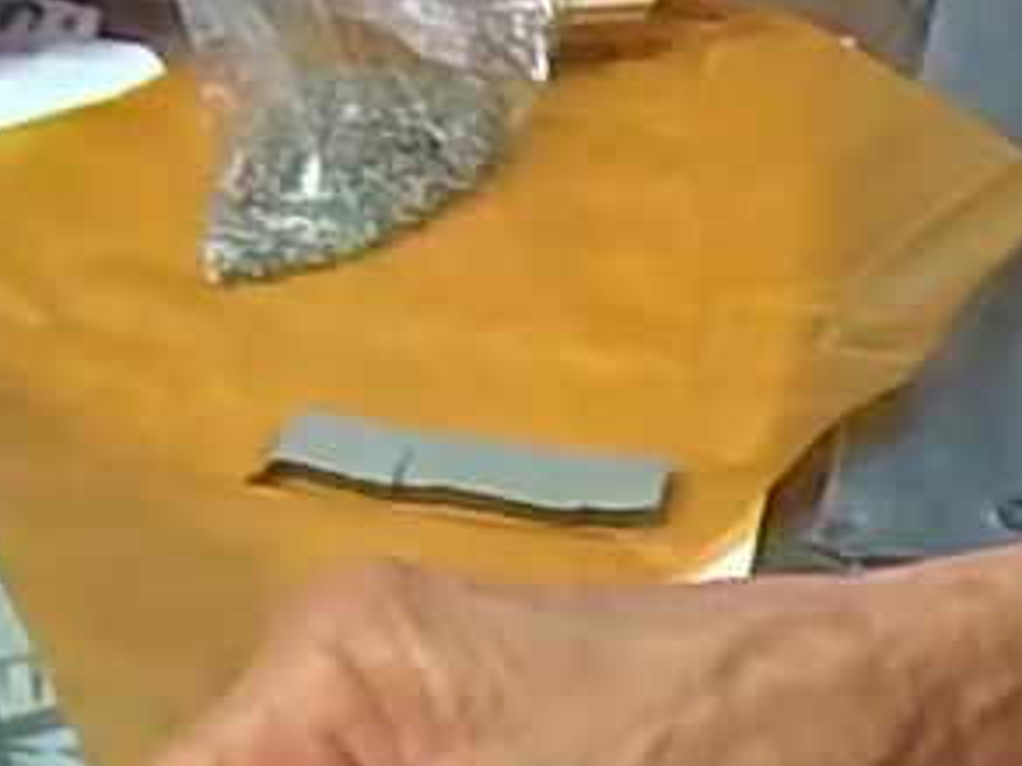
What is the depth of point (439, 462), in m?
0.348
